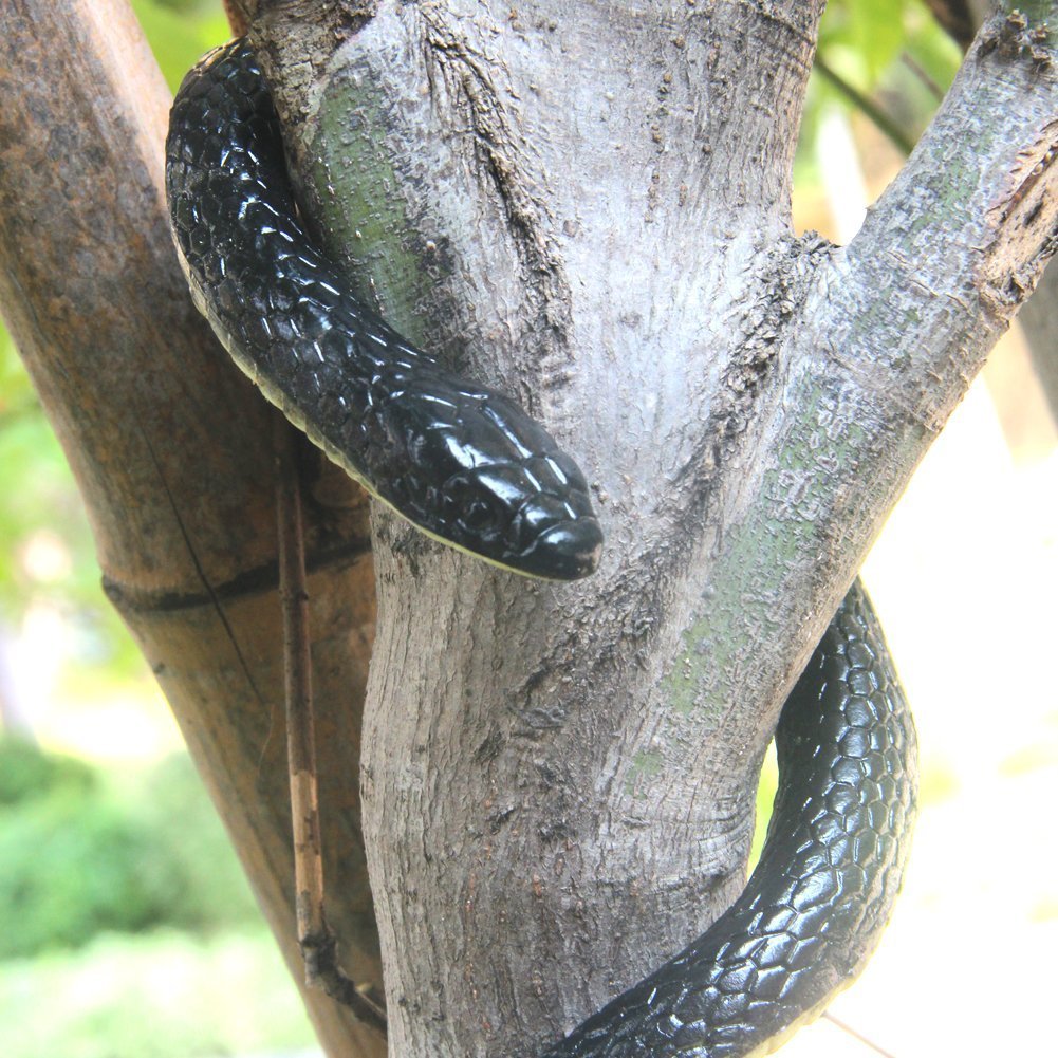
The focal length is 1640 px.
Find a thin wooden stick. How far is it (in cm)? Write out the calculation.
Location: (305, 746)
Opposite edges: (276, 411), (335, 1000)
Span in the image = √((335 − 276)² + (1000 − 411)²) = 592 px
Real span ≈ 10.5 cm
Distance from the camera = focal length × real span ÷ span in the image = 1640 × 10.5 ÷ 592 = 29.1 cm
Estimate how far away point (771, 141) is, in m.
0.24
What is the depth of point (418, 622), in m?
0.24
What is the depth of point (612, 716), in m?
0.23
